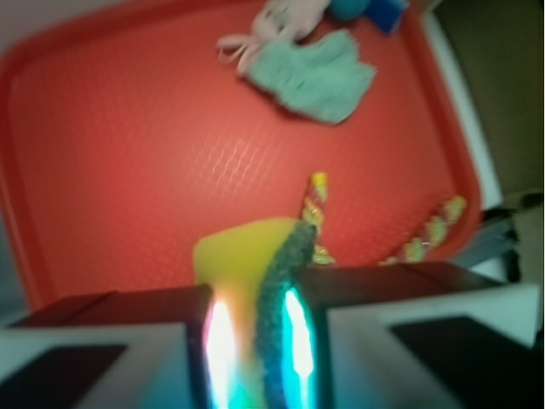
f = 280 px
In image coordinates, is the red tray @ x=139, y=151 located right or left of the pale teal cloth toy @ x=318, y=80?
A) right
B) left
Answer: B
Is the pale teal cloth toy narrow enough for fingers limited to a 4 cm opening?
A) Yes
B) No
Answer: B
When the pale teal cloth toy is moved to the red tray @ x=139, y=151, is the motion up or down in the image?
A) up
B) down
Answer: B
